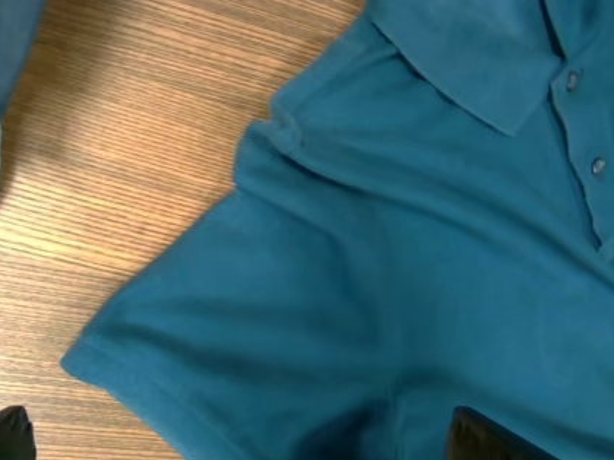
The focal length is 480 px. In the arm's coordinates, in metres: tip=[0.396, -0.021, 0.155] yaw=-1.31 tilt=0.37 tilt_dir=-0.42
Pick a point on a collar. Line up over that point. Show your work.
Collar: at (471, 41)
Going straight down, the gripper lands at: (168, 272)
Error right in the image ~ 0.173 m
Error up in the image ~ 0.128 m
Image right, in the arm's axes = (cos(yaw), sin(yaw)) = (cos(-1.31), sin(-1.31)) = (0.258, -0.966)
Image up, in the arm's axes = (-sin(yaw), cos(yaw)) = (0.966, 0.258)
Move = error right * image right + error up * image up = 0.173 * (0.258, -0.966) + 0.128 * (0.966, 0.258) = (0.168, -0.134) m
New position = tip + move = (0.396, -0.021) + (0.168, -0.134) = (0.564, -0.155) m
Distance to move = sqrt(0.168**2 + (-0.134)**2) = 0.215 m
Lined up already (within 0.02 m)? 0.215 >= 0.02, so no
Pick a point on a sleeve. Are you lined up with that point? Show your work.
Sleeve: at (228, 343)
Going straight down, the gripper lands at: (168, 272)
Error right in the image ~ 0.034 m
Error up in the image ~ -0.042 m
Image right, in the arm's axes = (cos(yaw), sin(yaw)) = (cos(-1.31), sin(-1.31)) = (0.258, -0.966)
Image up, in the arm's axes = (-sin(yaw), cos(yaw)) = (0.966, 0.258)
Move = error right * image right + error up * image up = 0.034 * (0.258, -0.966) + (-0.042) * (0.966, 0.258) = (-0.032, -0.044) m
New position = tip + move = (0.396, -0.021) + (-0.032, -0.044) = (0.364, -0.065) m
Distance to move = sqrt((-0.032)**2 + (-0.044)**2) = 0.054 m
Lined up (within 0.02 m)? 0.054 >= 0.02, so no
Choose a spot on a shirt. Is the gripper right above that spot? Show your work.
Shirt: at (445, 260)
Going straight down, the gripper lands at: (168, 272)
Error right in the image ~ 0.170 m
Error up in the image ~ 0.001 m
Image right, in the arm's axes = (cos(yaw), sin(yaw)) = (cos(-1.31), sin(-1.31)) = (0.258, -0.966)
Image up, in the arm's axes = (-sin(yaw), cos(yaw)) = (0.966, 0.258)
Move = error right * image right + error up * image up = 0.170 * (0.258, -0.966) + 0.001 * (0.966, 0.258) = (0.045, -0.164) m
New position = tip + move = (0.396, -0.021) + (0.045, -0.164) = (0.441, -0.185) m
Distance to move = sqrt(0.045**2 + (-0.164)**2) = 0.170 m
Lined up (within 0.02 m)? 0.170 >= 0.02, so no
